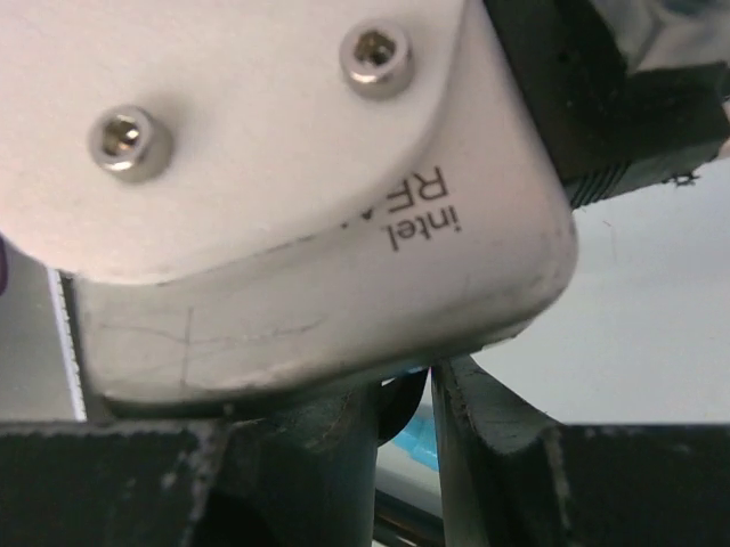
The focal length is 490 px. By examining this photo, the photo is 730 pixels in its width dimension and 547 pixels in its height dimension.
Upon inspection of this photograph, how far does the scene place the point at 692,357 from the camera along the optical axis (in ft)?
1.120

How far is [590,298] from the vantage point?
1.148 ft

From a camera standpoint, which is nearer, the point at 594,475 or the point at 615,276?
the point at 594,475

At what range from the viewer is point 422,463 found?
0.364 meters

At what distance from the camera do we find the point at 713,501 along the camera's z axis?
2.9 cm

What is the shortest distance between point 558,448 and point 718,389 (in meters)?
0.402

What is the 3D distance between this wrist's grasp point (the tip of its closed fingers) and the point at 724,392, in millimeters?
327

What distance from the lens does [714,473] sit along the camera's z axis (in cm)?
3.0

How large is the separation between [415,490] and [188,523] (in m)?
0.395

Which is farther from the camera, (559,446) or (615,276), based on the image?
(615,276)

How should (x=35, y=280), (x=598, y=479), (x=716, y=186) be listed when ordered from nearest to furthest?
(x=598, y=479), (x=716, y=186), (x=35, y=280)

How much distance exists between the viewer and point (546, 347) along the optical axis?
35.9 cm

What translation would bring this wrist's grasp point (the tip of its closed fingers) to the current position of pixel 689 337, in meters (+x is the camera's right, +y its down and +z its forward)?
(0.227, 0.030, 0.192)

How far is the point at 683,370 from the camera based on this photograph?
34.4 cm

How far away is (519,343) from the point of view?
1.191ft

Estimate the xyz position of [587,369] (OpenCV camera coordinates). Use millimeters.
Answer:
(168, 73, 356)

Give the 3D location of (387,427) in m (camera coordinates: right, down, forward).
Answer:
(0.007, 0.044, 0.138)

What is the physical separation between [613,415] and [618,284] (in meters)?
0.101

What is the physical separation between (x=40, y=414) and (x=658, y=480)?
0.511 meters

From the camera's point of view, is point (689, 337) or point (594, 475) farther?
point (689, 337)

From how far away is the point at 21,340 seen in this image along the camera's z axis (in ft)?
1.417

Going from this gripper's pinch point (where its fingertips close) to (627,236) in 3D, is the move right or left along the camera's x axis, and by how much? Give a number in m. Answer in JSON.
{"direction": "right", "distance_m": 0.179}

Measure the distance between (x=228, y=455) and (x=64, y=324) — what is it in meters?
0.456

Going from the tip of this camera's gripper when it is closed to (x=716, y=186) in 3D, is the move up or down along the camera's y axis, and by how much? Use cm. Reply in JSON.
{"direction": "up", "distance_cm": 8.0}

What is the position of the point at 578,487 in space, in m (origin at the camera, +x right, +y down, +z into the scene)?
(0.014, 0.014, 0.031)

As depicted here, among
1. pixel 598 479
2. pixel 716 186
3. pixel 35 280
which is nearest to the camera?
pixel 598 479

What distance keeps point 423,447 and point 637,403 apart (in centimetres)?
16.5
